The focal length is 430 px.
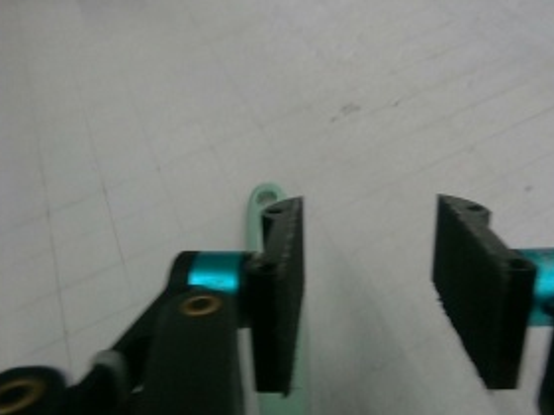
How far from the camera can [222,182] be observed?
0.18m

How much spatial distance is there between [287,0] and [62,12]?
0.14 meters

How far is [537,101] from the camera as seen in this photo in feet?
0.59

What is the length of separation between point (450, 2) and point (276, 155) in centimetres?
14.6

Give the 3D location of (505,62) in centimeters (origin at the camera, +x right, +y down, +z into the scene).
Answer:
(11.2, -7.1, 19.9)

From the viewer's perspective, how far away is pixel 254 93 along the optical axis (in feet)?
0.70

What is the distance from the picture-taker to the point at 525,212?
14.8 cm

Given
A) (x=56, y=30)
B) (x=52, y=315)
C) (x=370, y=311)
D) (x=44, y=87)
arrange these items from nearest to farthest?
(x=370, y=311) < (x=52, y=315) < (x=44, y=87) < (x=56, y=30)

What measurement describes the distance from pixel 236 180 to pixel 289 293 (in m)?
0.11

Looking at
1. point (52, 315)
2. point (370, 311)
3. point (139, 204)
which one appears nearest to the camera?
point (370, 311)

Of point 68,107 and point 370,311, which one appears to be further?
point 68,107

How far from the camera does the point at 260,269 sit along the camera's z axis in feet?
0.23

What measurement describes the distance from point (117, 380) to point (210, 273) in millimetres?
22

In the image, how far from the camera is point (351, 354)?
0.13 meters

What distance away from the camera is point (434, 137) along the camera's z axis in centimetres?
17.7

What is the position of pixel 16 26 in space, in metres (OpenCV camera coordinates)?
(-0.159, -0.112, 0.287)

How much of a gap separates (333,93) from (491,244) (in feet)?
0.48

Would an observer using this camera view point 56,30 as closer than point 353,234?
No

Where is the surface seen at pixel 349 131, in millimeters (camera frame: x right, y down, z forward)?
(32, -33, 187)

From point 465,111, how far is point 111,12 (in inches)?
8.80

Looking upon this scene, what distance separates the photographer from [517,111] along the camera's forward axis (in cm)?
17.9

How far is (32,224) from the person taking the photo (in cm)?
18.5
